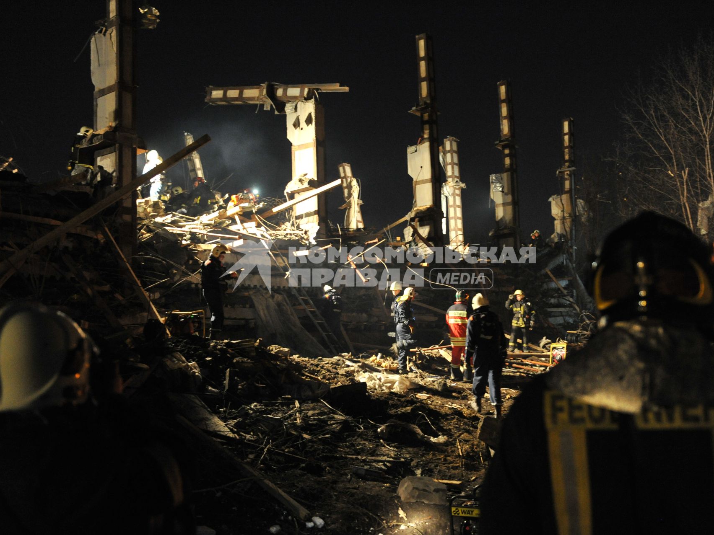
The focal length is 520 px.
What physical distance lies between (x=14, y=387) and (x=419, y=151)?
1816 cm

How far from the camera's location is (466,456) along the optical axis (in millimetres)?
6564

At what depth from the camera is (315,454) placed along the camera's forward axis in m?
6.15

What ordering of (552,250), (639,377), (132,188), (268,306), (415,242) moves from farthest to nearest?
(552,250), (415,242), (268,306), (132,188), (639,377)

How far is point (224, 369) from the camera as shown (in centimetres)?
823

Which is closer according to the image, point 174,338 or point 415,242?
point 174,338

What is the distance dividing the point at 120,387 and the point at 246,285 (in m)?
11.8

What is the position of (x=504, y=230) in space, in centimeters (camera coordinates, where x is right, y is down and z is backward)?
(634, -158, -2216)

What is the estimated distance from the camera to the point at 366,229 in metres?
18.0

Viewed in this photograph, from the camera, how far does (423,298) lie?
17.6 m

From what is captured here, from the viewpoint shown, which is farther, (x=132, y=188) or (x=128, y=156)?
(x=128, y=156)

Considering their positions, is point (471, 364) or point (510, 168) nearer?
point (471, 364)

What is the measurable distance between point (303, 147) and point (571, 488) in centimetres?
1655

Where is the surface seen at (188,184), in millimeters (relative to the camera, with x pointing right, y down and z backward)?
(-8307, -4087, -25998)

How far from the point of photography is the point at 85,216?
787cm

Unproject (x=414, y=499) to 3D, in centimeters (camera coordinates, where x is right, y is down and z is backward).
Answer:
(54, 219, -491)

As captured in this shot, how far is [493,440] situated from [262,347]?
17.4ft

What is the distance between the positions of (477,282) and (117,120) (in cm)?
1306

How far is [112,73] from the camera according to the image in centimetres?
1070

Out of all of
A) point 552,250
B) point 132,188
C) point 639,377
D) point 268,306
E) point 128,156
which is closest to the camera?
point 639,377

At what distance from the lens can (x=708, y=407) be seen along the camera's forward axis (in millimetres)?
1130

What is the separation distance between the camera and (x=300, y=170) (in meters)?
17.0

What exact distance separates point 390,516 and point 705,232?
48.9ft
